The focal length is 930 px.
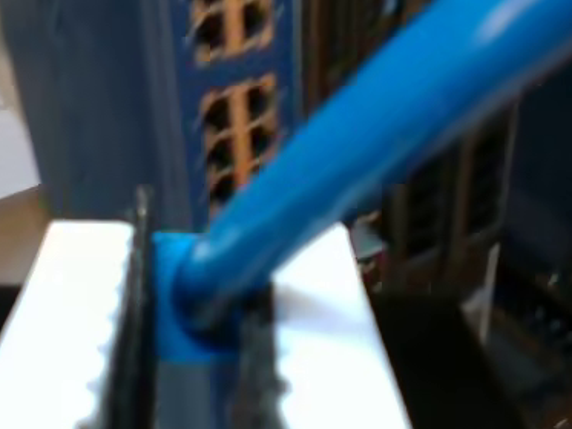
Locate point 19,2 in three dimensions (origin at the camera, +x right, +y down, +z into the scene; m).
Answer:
(-0.122, -0.097, 0.425)

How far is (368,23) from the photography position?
12.03 inches

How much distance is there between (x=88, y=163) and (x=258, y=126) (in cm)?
12.1

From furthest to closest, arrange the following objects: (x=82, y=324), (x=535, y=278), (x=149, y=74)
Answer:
1. (x=535, y=278)
2. (x=149, y=74)
3. (x=82, y=324)

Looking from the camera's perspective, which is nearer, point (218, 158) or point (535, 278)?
point (218, 158)

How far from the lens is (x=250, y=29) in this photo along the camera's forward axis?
0.296 metres

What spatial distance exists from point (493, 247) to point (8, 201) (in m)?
2.870

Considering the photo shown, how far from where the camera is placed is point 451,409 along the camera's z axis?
77mm

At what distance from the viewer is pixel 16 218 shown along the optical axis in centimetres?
308.4

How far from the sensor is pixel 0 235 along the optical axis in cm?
306.7

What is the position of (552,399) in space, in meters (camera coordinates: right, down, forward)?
(0.157, 0.109, 0.562)

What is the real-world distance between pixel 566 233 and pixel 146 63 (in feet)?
0.976

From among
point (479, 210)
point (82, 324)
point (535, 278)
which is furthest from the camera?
point (535, 278)

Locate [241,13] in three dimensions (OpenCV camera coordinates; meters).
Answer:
(-0.014, -0.062, 0.292)

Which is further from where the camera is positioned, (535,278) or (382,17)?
(535,278)

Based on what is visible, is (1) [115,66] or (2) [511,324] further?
(2) [511,324]

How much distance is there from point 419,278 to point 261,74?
123 mm

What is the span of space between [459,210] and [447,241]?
0.014m

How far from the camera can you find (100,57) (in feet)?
1.124

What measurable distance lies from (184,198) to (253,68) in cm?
5.0

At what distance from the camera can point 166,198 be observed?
32.7cm

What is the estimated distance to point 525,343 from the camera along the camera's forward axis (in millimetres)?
576

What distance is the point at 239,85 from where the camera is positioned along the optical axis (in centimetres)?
30.4
